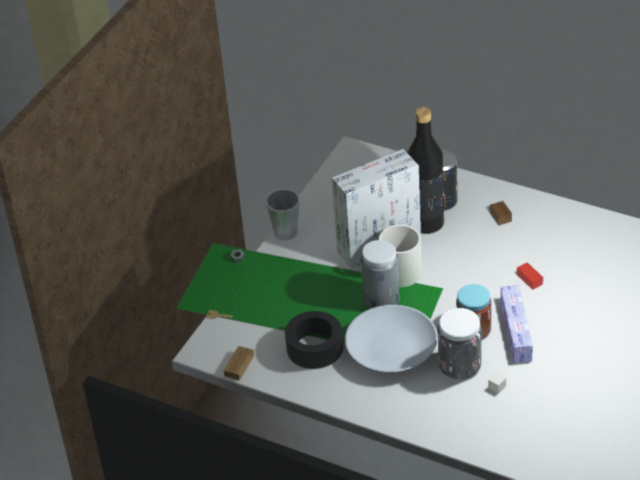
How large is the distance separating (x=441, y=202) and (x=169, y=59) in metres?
0.67

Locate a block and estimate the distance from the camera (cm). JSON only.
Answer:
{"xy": [500, 213], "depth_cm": 370.2}

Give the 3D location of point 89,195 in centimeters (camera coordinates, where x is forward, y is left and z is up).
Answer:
(363.5, 47.9, 9.2)

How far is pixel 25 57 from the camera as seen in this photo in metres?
5.51

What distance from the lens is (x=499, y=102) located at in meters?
5.19

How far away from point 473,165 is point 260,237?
2.158 ft

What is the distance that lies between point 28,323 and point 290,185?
33.71 inches

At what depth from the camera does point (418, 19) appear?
552.5cm

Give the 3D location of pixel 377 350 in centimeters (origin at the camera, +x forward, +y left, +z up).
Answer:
(346.0, -11.4, -21.9)

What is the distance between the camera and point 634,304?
3.51m

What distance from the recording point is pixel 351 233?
357.6 cm

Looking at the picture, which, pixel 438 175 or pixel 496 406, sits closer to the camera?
pixel 496 406

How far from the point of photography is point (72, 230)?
3.61 m

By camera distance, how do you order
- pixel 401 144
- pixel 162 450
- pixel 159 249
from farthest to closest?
1. pixel 401 144
2. pixel 159 249
3. pixel 162 450

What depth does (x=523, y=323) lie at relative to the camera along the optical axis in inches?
135.14

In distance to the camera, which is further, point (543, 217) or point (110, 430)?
point (543, 217)

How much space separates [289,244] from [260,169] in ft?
4.43

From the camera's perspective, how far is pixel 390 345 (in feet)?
11.38
